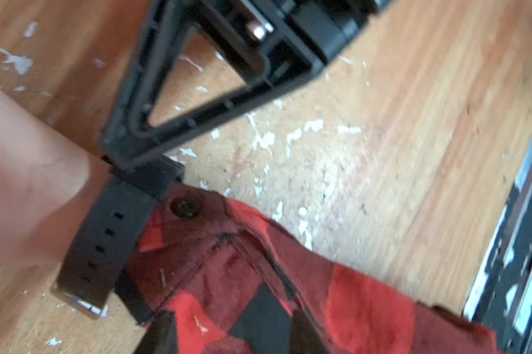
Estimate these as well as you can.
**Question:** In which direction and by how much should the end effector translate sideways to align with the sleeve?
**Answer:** 0.4 cm left.

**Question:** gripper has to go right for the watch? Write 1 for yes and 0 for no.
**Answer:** 0

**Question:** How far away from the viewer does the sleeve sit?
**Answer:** 14.2 cm.

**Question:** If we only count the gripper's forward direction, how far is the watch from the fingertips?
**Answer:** 4.0 cm.

